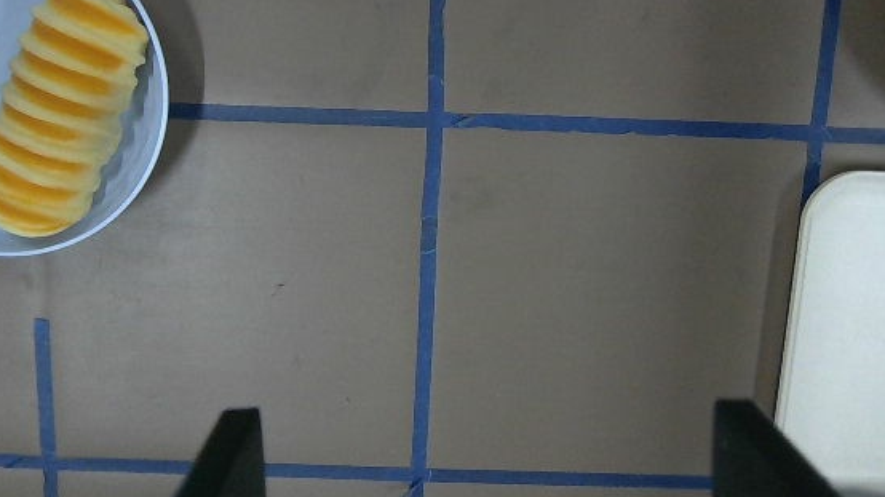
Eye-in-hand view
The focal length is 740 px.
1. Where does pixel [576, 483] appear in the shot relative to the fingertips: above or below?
below
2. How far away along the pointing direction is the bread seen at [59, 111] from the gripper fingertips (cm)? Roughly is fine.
26 centimetres
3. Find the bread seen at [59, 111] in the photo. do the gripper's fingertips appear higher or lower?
lower
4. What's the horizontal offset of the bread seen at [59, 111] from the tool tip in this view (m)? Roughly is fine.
left by 0.22 metres
